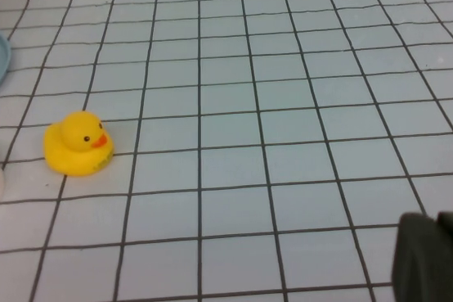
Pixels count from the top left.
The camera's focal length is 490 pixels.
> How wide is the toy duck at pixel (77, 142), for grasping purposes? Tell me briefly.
Something like 4.0 cm.
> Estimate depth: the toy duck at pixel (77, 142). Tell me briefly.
Close to 29.2 cm.
